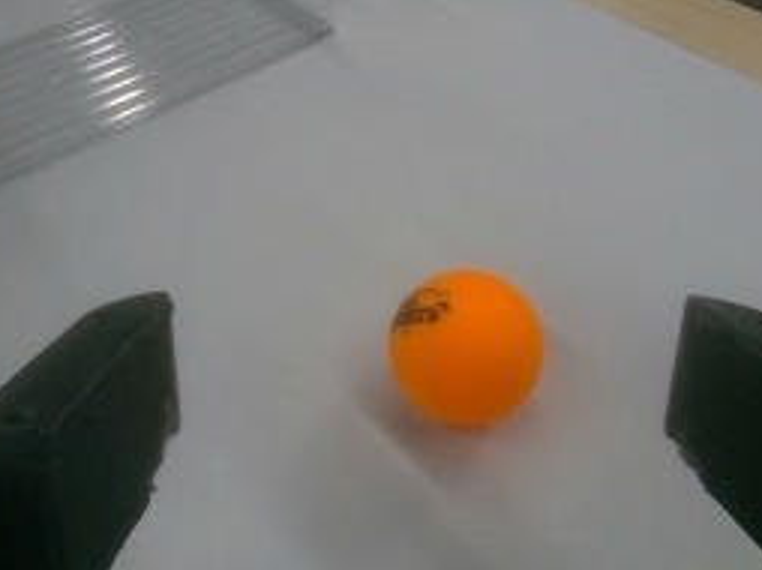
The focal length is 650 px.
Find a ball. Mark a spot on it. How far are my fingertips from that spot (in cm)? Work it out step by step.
Where the fingertips would meet: pixel (413, 323), depth ≈ 11.2 cm
Ball: pixel (466, 346), depth ≈ 15.8 cm
Forward = object depth - fingertip depth = 15.8 - 11.2 = 4.6 cm
Right of the fingertips ≈ 1.6 cm
Down from the fingertips ≈ 0.8 cm
Straight-line distance = √(forward² + right² + down²) = √(4.6² + 1.6² + 0.8²) = 4.9 cm
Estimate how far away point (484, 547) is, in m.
0.163
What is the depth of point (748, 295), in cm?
21.2
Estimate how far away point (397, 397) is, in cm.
19.0
